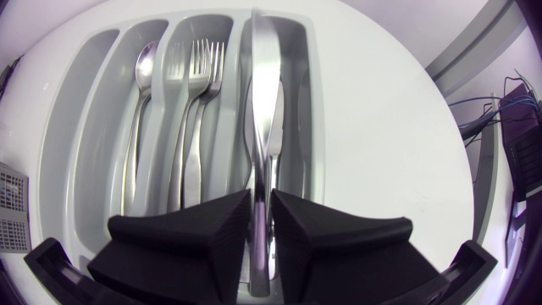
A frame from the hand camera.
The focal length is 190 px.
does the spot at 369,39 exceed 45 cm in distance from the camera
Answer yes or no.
No.

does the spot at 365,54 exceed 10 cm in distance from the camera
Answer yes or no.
Yes.

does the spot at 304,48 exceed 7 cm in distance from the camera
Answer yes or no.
Yes.

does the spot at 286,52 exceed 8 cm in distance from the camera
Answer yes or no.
Yes.

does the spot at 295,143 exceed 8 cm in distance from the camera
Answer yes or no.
Yes.

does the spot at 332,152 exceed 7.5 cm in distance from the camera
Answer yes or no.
Yes.

